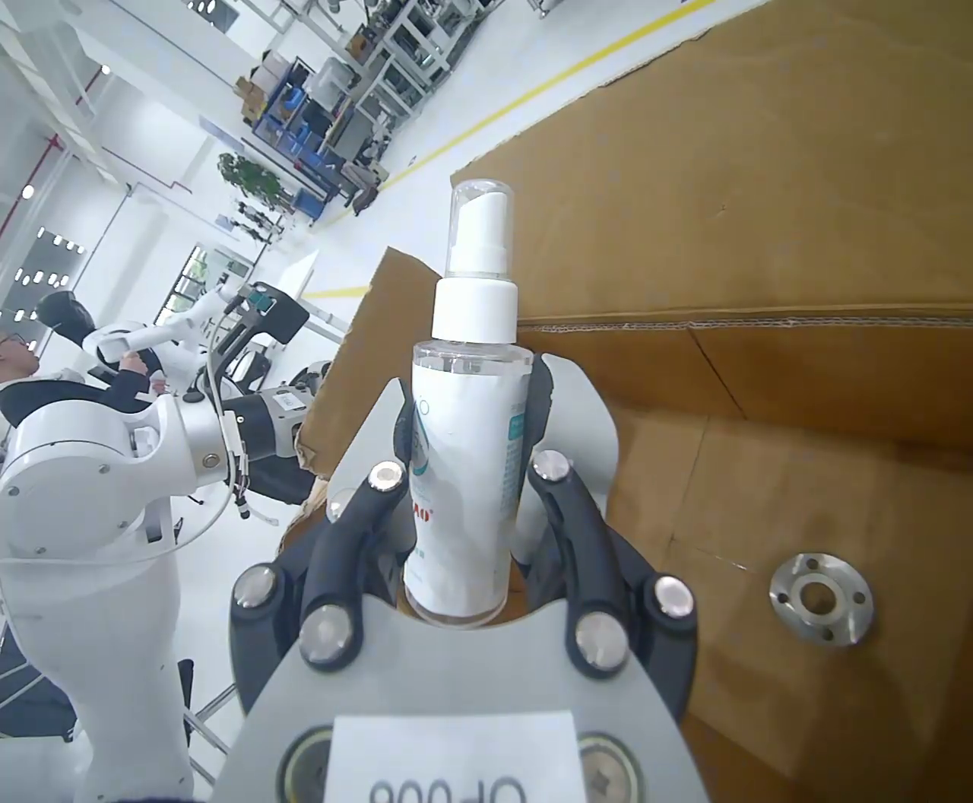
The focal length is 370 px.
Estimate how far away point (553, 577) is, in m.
0.074
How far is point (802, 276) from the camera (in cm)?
14.9
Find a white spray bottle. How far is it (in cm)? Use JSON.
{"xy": [471, 377], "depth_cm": 10.9}
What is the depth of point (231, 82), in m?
4.989
